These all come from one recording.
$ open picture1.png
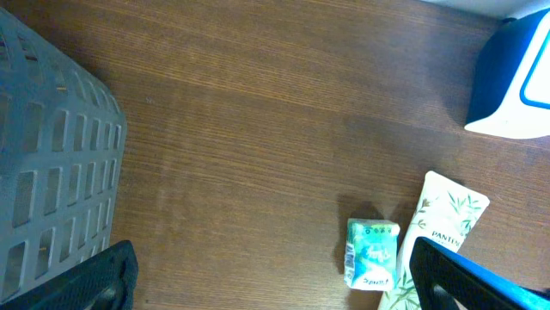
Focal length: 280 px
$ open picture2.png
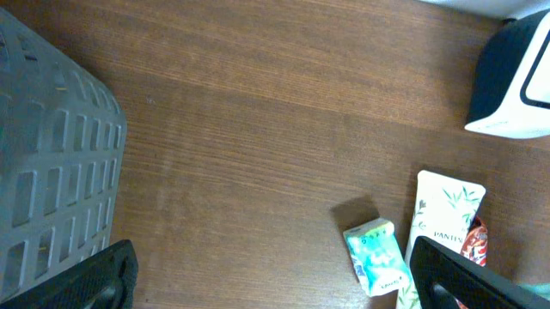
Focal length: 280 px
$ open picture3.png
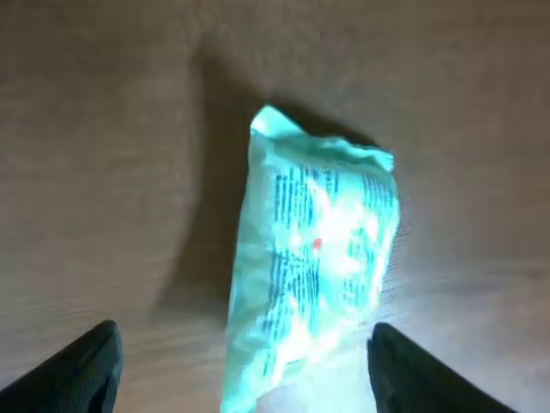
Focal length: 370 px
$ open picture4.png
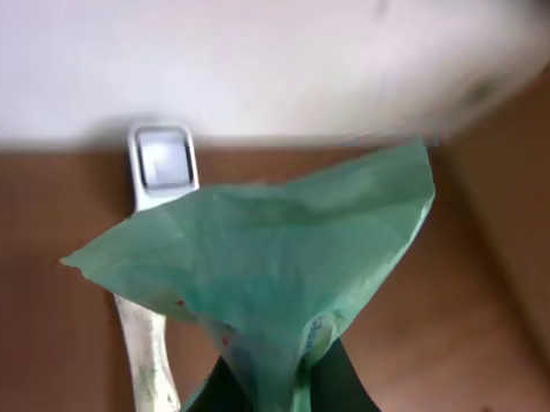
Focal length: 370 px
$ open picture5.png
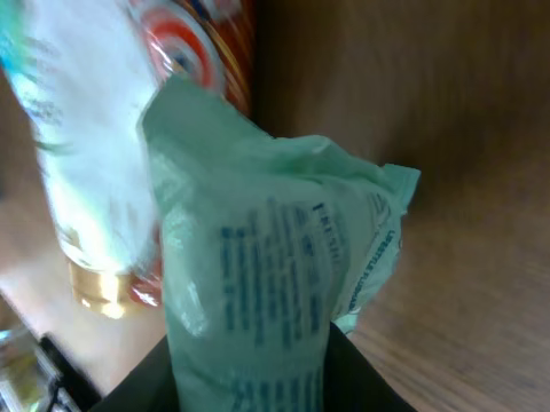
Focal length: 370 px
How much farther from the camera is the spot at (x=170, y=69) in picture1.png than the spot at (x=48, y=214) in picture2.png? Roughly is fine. 14 cm.
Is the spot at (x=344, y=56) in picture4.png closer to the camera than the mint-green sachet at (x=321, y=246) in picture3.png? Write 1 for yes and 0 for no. 0
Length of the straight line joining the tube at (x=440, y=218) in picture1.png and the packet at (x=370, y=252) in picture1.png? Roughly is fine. 9 cm.
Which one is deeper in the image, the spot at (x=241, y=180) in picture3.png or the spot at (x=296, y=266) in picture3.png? The spot at (x=241, y=180) in picture3.png.
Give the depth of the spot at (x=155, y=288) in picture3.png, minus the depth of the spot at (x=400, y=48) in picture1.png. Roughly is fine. -17 cm.
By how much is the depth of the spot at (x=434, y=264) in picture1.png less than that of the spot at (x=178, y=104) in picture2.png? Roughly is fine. 23 cm.
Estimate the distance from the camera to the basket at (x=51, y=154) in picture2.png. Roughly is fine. 16 cm.
